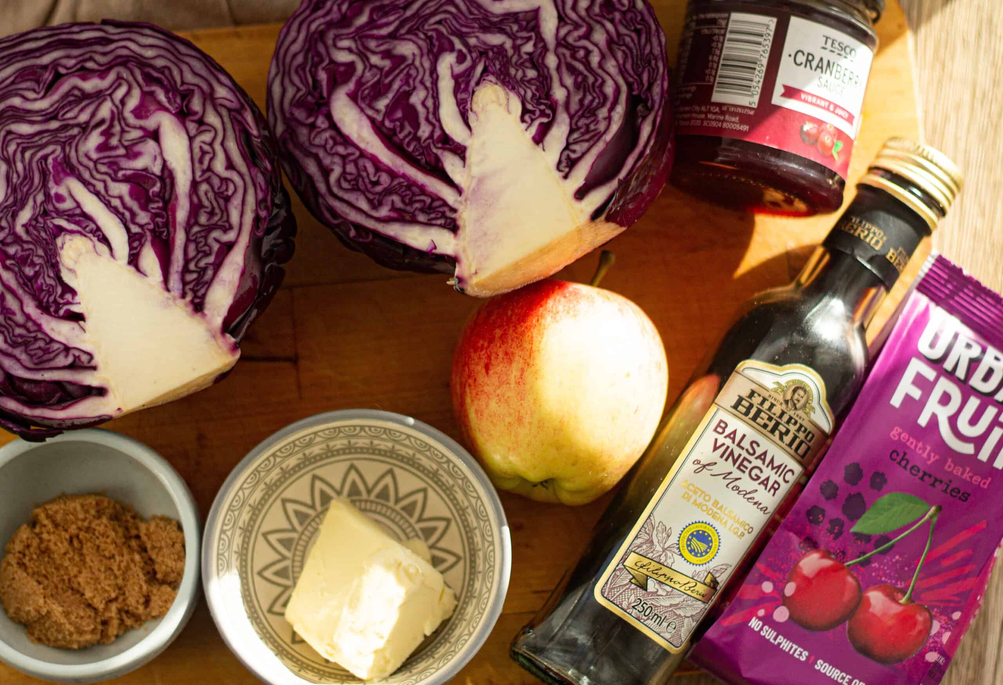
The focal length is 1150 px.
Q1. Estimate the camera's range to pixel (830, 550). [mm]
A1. 406 mm

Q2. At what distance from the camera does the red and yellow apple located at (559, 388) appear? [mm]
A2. 388 mm

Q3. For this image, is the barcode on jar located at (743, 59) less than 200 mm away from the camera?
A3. no

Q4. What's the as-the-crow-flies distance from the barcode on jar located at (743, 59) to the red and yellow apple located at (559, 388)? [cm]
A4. 13.0 cm

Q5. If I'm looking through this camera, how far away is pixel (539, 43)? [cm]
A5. 36.9 cm

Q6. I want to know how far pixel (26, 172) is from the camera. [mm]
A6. 354 mm

